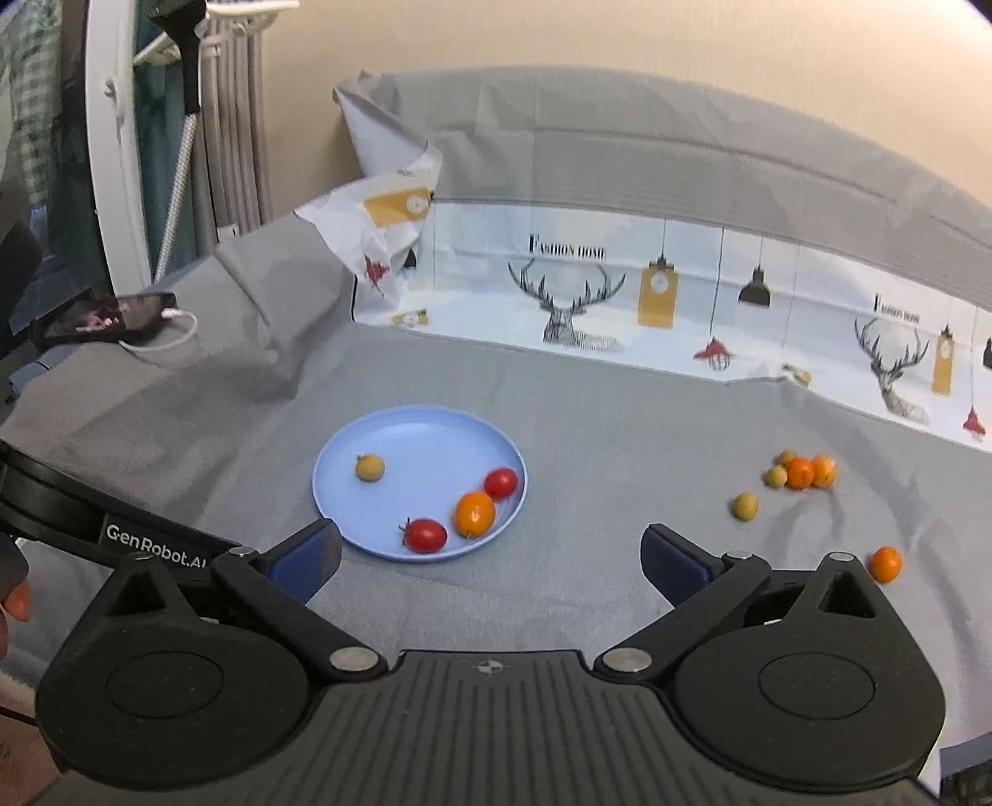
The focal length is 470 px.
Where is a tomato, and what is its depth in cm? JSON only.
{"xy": [425, 535], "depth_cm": 35.6}
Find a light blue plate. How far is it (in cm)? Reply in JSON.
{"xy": [439, 454], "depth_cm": 45.6}
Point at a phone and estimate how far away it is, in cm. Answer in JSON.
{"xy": [129, 320], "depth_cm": 33.0}
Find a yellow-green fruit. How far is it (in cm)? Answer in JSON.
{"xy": [370, 465], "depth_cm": 41.5}
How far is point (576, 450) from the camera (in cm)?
48.3
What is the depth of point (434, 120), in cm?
65.7
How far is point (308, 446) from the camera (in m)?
0.46
